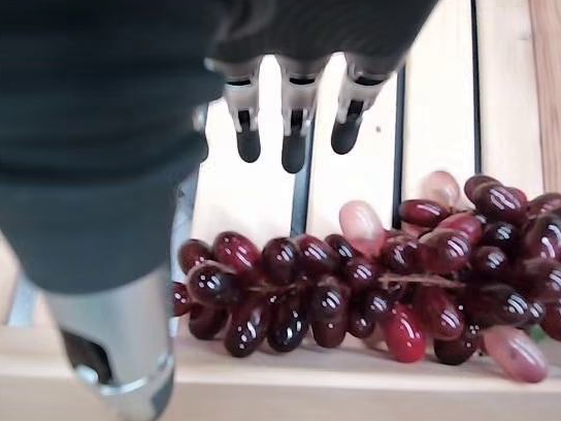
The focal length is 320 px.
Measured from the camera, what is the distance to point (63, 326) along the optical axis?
5.9 cm

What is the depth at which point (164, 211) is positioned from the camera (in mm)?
59

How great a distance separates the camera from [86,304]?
0.06 m

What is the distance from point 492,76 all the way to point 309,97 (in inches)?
8.93

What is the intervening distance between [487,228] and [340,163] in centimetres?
9.4

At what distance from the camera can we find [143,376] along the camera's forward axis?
66 mm

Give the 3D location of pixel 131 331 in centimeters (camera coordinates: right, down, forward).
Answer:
(-3.0, 2.4, 6.1)

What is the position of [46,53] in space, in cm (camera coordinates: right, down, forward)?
(-3.0, -2.0, 4.0)

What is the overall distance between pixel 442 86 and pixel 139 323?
28.7cm

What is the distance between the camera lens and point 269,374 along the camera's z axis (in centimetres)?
11.5

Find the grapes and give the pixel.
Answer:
[389,285]

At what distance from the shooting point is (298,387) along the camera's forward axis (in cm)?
10.7

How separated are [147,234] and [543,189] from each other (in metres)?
0.32

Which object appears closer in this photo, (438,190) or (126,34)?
(126,34)

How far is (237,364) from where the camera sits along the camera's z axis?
0.398 ft

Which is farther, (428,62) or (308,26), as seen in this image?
(428,62)

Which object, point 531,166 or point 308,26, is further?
point 531,166

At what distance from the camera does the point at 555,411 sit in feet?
0.39
